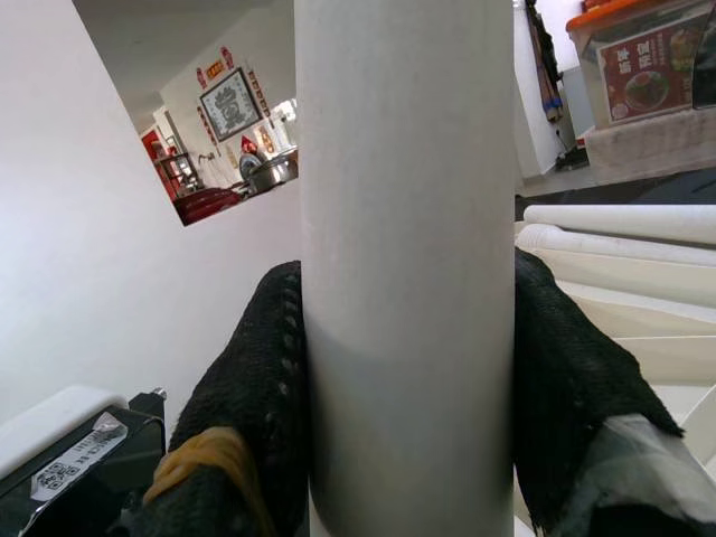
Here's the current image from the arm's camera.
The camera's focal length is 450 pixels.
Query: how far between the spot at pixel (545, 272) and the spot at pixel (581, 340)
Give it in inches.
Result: 0.8 in
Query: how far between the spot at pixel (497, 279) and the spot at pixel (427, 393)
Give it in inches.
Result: 0.7 in
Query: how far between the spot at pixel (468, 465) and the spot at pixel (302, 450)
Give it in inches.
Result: 0.9 in
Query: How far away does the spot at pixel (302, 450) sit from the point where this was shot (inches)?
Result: 2.4 in
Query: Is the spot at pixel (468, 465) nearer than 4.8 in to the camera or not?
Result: Yes
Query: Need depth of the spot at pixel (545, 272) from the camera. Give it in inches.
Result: 3.1 in
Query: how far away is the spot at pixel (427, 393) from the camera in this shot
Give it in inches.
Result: 2.5 in
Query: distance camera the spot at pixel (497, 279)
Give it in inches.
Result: 2.5 in
